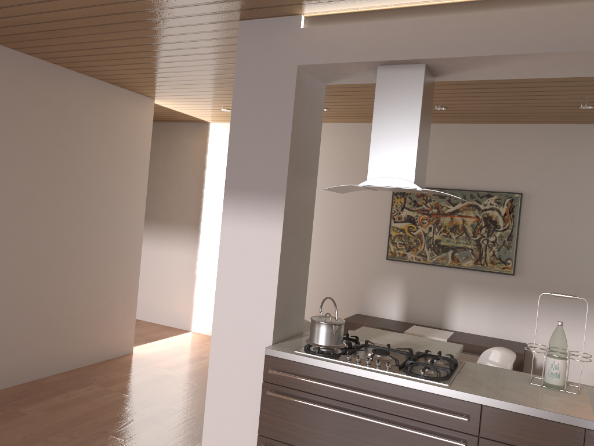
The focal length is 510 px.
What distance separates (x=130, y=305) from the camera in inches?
212

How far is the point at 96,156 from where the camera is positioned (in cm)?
481

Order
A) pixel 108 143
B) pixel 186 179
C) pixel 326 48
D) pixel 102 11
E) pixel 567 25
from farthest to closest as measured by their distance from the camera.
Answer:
pixel 186 179 → pixel 108 143 → pixel 102 11 → pixel 326 48 → pixel 567 25

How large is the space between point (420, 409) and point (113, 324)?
3.75 meters

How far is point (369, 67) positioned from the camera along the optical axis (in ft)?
8.89

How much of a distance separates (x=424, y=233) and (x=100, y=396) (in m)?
3.41

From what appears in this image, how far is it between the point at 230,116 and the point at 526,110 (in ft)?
10.5

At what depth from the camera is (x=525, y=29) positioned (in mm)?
2291

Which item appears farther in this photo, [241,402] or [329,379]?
[241,402]

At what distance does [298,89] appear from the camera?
282 centimetres

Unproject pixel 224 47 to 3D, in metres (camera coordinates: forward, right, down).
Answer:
(3.47, -0.49, -1.18)

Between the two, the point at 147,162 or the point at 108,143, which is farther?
the point at 147,162

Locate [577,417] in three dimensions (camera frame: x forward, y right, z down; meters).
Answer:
(2.10, 1.15, 0.79)

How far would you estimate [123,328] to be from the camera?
5.34 m

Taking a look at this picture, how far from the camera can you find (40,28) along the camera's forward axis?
341cm

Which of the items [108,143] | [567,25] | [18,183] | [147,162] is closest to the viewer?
[567,25]

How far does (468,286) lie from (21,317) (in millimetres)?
4115

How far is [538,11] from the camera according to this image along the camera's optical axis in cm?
227

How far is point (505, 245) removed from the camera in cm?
502

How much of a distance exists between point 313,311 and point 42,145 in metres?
3.28

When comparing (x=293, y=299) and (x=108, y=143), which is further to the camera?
(x=108, y=143)

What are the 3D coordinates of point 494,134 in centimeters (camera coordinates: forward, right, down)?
(510, 196, -88)

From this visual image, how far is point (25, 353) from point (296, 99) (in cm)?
327
